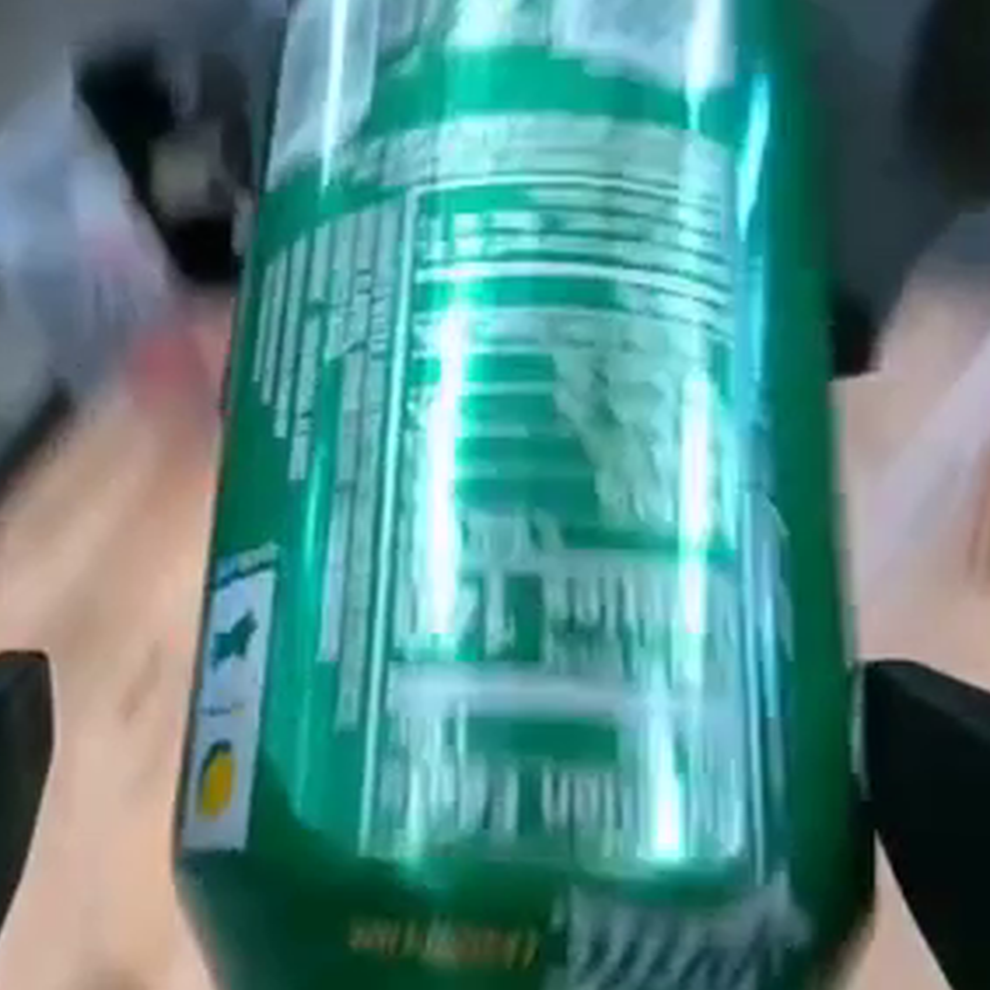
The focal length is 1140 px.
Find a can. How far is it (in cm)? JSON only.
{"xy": [536, 508], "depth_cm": 9.0}
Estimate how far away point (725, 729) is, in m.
0.085
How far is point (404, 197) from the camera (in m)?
0.101
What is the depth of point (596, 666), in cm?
8.5
